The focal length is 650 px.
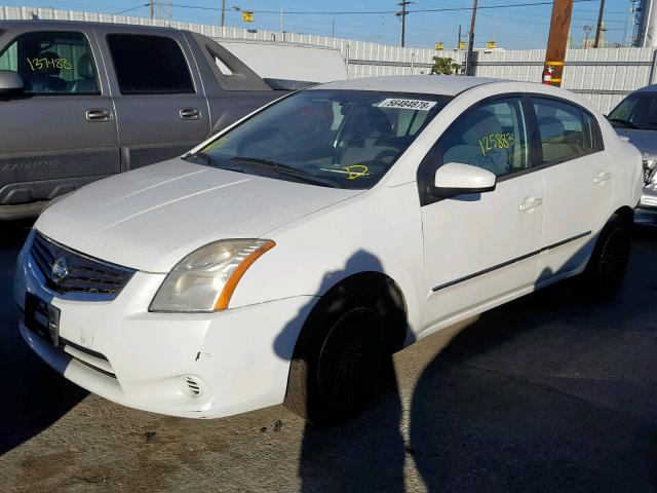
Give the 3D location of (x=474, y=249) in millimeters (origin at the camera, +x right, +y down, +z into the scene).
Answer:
(760, 13, 3369)

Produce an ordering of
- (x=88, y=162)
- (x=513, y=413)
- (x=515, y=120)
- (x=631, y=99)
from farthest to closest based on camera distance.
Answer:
(x=631, y=99) → (x=88, y=162) → (x=515, y=120) → (x=513, y=413)

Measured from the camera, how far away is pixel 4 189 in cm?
503

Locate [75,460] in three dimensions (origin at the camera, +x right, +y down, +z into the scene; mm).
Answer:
(-1052, 890, 2697)

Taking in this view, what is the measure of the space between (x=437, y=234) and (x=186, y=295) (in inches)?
50.8

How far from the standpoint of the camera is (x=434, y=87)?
3.72m

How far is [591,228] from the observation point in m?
4.31

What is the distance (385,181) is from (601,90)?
1877cm

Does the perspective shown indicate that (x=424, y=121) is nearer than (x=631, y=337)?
Yes

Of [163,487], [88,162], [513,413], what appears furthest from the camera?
[88,162]

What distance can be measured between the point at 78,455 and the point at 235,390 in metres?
0.80

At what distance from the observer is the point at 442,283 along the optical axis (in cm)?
324

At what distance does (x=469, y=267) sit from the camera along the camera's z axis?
3.37 metres

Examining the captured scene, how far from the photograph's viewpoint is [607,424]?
10.3ft

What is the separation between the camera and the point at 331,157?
344 cm

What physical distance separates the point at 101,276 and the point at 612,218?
3470 millimetres

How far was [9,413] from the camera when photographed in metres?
3.01

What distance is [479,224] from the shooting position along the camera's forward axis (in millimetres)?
3367

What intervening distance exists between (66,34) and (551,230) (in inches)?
166

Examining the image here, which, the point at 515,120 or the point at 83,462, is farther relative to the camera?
the point at 515,120

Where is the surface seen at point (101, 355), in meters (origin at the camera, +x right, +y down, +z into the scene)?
(-0.90, 0.43, 2.57)

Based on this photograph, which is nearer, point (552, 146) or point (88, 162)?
point (552, 146)

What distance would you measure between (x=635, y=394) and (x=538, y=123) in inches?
65.3
